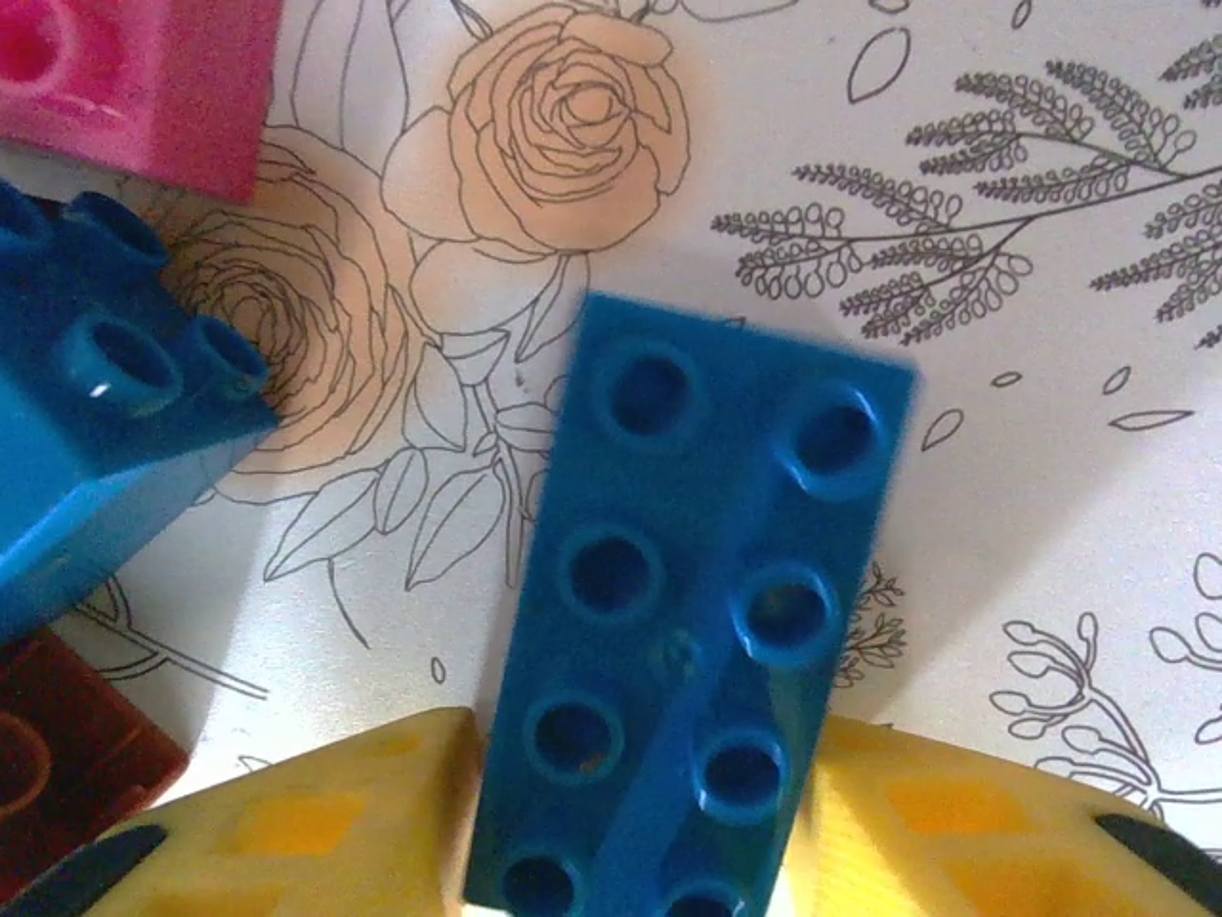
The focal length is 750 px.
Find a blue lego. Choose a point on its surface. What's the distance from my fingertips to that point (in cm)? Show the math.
Where the fingertips would meet: at (626, 742), depth ≈ 9.3 cm
Blue lego: at (722, 457), depth ≈ 6.8 cm
Ahead = object depth − fingertip depth = 6.8 − 9.3 = -2.5 cm
Right of the fingertips ≈ 0.9 cm
Down from the fingertips ≈ -3.6 cm
Total distance = √(ahead² + right² + down²) = √((-2.5)² + 0.9² + (-3.6)²) = 4.5 cm
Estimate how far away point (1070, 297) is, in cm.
8.3
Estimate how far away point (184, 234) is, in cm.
8.3
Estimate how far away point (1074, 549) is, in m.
0.09
